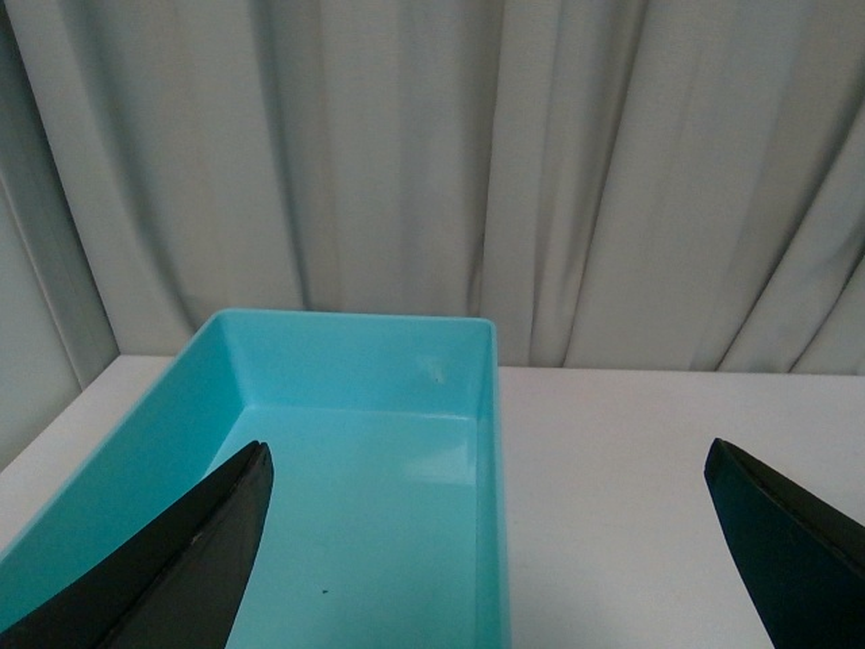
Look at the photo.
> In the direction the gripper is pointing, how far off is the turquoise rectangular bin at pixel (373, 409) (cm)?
32.0 centimetres
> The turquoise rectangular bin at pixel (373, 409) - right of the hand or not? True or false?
false
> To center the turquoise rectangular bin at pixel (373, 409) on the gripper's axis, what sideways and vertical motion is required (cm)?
6.2 centimetres left; 24.2 centimetres down
